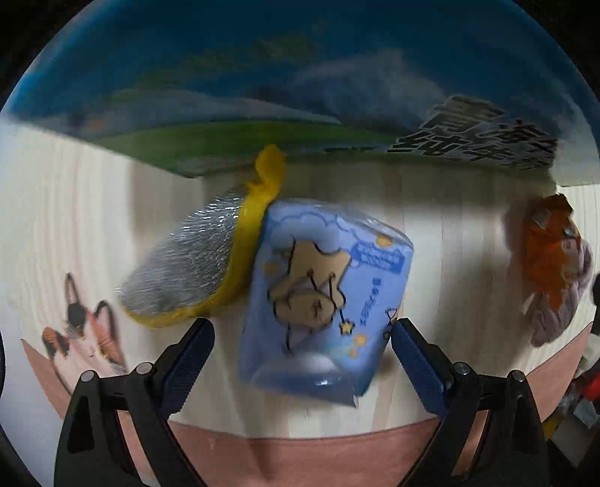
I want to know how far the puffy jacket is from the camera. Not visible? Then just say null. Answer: null
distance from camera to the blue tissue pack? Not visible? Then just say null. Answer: 9.7 cm
